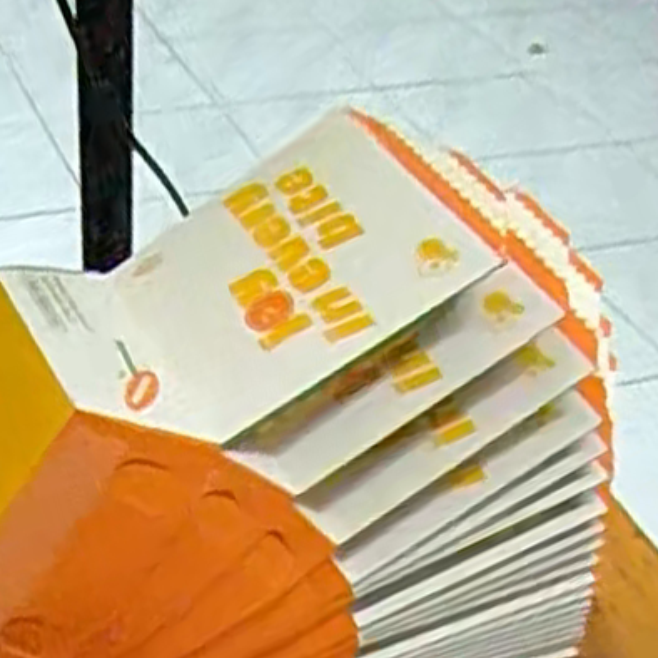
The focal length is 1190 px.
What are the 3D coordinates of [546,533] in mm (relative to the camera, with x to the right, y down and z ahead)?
(84, 79, 461)

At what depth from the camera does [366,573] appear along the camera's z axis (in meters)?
0.433

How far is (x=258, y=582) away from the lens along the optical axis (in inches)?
15.84

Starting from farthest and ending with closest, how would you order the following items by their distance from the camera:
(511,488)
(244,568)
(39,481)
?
(511,488) → (244,568) → (39,481)

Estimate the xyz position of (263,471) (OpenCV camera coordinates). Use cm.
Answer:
(-2.2, 4.7, 39.0)

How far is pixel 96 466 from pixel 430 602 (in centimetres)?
16.1

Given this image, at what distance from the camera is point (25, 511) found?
36.1 cm

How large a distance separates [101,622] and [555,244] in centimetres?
20.8

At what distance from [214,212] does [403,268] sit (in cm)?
8.7

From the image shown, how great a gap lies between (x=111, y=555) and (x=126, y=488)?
0.025 meters

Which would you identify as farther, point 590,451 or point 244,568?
point 590,451

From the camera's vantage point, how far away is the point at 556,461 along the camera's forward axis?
1.446 ft

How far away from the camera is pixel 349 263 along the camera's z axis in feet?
1.351

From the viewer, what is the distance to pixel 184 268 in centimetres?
43.4

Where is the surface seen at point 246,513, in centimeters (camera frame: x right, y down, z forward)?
(-2.7, 6.1, 38.9)

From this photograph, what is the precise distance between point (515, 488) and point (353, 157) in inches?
5.27

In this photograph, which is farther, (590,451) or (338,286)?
(590,451)

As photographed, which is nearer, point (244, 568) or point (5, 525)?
point (5, 525)

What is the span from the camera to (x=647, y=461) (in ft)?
5.728

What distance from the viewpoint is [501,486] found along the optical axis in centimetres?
43.8

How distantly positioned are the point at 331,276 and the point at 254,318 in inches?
1.16

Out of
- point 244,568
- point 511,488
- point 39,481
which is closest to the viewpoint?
point 39,481

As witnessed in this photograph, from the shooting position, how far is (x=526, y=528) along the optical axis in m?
0.456
